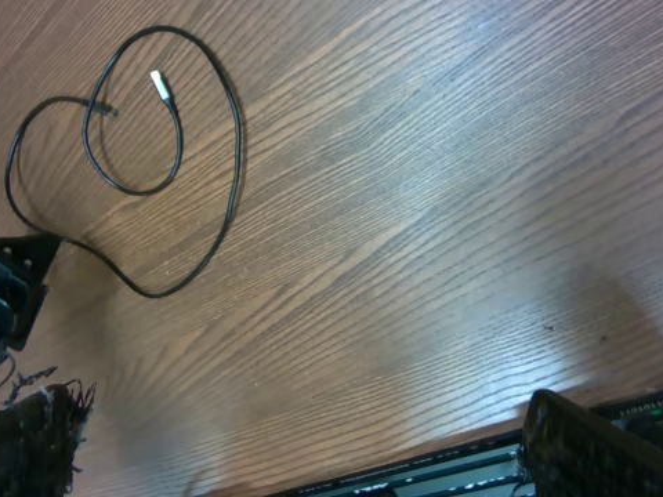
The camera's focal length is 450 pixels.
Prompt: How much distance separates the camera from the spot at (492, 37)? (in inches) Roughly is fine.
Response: It's roughly 13 in from the lens.

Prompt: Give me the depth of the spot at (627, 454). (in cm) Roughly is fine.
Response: It's roughly 7 cm from the lens.

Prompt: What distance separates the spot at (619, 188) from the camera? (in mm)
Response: Looks like 332 mm.

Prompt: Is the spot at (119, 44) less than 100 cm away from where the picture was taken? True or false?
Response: True

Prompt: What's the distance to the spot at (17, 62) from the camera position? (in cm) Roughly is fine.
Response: Looks like 49 cm.

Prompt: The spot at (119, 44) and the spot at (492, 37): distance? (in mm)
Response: roughly 352 mm

